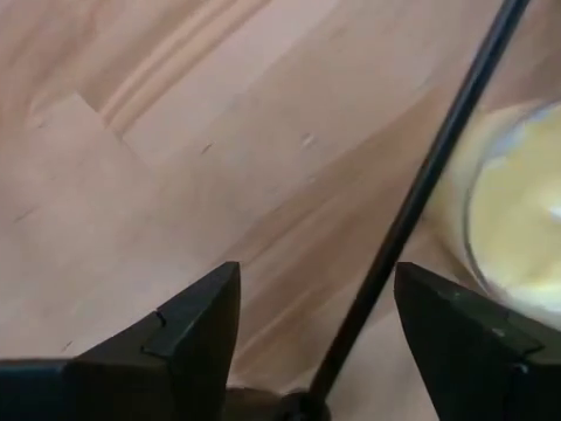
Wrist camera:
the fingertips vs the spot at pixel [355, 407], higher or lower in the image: higher
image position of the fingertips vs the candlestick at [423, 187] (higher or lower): lower
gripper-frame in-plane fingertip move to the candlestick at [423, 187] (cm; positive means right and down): (3, -2)
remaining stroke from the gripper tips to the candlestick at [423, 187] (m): 0.02
